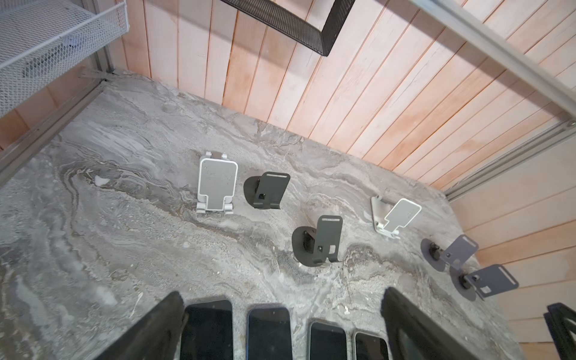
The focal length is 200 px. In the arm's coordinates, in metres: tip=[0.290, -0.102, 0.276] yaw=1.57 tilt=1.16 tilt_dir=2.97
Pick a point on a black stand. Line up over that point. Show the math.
Black stand: at (307, 238)
Where the gripper would land: (213, 338)
Offset right in the picture ≈ 0.164 m
Offset up in the picture ≈ 0.167 m
Picture right, in the arm's axes = (cos(yaw), sin(yaw)) = (cos(1.57), sin(1.57)) = (0.001, 1.000)
Picture up, in the arm's axes = (-sin(yaw), cos(yaw)) = (-1.000, 0.001)
Move = offset right × picture right + offset up × picture up = 0.164 × (0.001, 1.000) + 0.167 × (-1.000, 0.001) = (-0.167, 0.164) m
Target = tip + move = (0.290, -0.102) + (-0.167, 0.164) = (0.123, 0.062) m
Length of the move = √((-0.167)² + 0.164²) = 0.234 m
Already lined up (within 0.02 m)? 0.234 ≥ 0.02, so no
